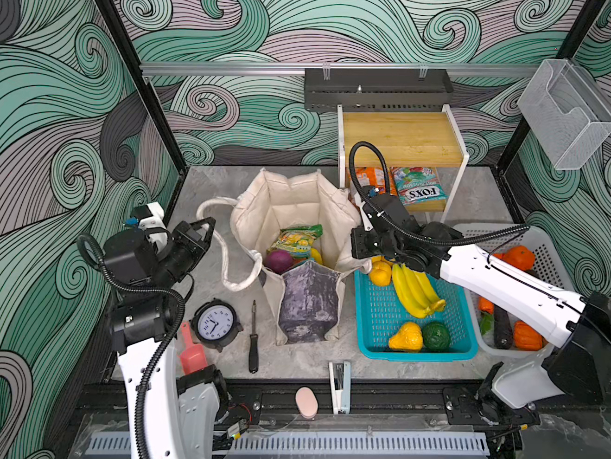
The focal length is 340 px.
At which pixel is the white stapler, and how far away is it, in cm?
(340, 372), 77.1 cm
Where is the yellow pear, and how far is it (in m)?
(409, 337), 0.793 m
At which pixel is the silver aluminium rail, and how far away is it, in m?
(516, 70), 0.965 m
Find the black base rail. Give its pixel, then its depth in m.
(263, 404), 0.757 m
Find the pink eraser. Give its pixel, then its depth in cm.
(306, 400), 74.3 cm
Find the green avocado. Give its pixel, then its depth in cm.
(435, 336), 79.8 cm
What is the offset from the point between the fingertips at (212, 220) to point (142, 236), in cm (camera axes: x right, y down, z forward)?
-3.9, 1.0, -19.2
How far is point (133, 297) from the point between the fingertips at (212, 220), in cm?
22.2
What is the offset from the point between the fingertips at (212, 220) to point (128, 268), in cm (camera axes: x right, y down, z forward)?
-4.6, 5.2, -21.5
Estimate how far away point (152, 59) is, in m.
0.961
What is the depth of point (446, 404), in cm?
74.8
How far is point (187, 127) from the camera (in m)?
1.152
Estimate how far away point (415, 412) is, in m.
0.749
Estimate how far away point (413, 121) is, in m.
0.883
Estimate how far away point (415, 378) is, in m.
0.792
